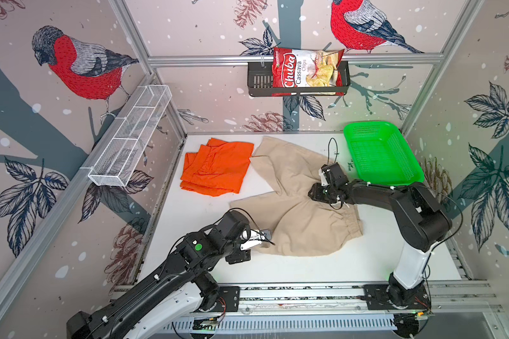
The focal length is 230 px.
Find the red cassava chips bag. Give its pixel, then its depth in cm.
(295, 72), 89.6 cm
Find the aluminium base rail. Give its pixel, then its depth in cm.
(446, 296), 76.4 cm
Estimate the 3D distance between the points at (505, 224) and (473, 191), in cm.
13.7
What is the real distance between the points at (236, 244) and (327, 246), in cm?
37.1
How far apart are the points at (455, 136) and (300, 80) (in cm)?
62.8
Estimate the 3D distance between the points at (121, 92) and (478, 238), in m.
1.363
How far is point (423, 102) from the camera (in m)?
1.096
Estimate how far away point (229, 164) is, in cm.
109.0
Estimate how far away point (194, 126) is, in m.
1.240
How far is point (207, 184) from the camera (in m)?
1.000
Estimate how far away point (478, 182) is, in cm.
79.6
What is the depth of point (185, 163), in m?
1.073
